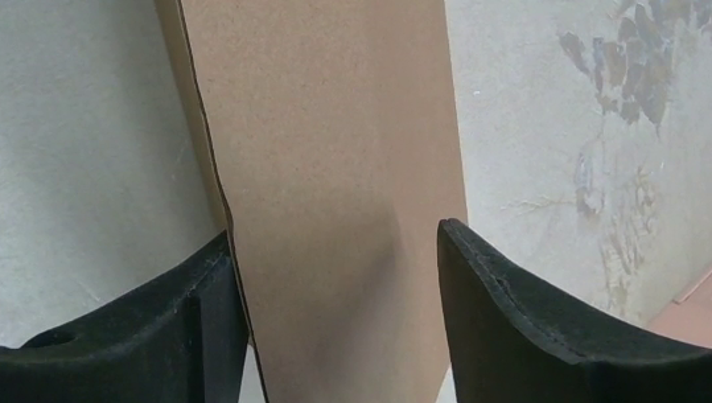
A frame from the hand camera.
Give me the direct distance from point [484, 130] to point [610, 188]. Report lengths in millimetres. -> 120mm
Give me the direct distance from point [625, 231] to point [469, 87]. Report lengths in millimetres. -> 174mm
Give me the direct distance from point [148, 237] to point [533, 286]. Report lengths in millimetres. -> 174mm
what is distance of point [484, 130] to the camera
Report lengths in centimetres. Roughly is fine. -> 31cm
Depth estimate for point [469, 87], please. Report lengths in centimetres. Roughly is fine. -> 29cm
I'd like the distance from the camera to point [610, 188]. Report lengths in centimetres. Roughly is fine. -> 37cm
